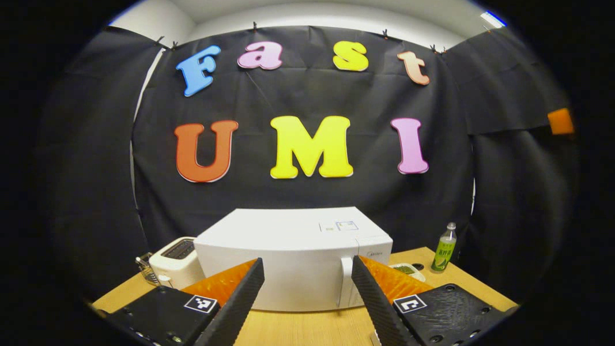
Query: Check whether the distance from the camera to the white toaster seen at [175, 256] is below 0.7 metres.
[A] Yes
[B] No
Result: [A]
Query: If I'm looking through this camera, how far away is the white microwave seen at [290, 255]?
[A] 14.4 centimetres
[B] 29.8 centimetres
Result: [B]
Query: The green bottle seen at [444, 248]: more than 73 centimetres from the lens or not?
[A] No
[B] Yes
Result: [A]
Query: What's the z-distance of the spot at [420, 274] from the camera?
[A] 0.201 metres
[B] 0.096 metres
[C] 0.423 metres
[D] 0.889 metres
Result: [C]
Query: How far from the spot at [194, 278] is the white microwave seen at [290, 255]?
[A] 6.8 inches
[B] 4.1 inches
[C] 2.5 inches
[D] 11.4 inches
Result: [D]
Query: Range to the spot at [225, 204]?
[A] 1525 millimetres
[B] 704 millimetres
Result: [B]
